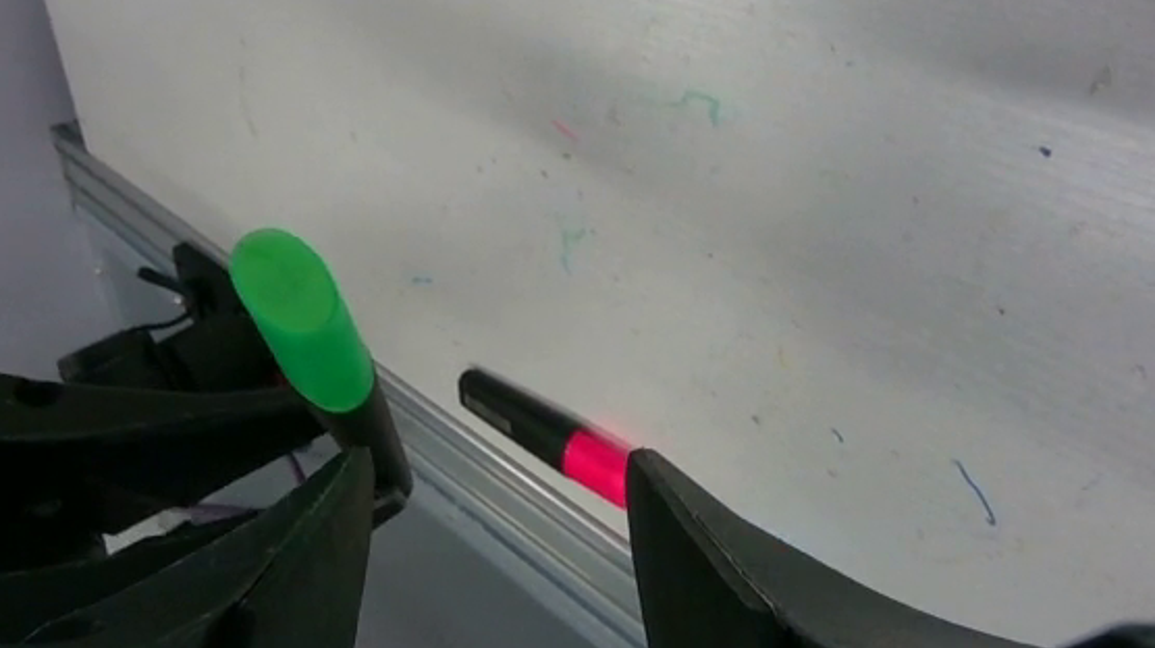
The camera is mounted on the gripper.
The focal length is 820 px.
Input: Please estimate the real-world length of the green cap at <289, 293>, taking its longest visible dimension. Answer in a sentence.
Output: The maximum extent of the green cap at <289, 293> is roughly 3.9 cm.
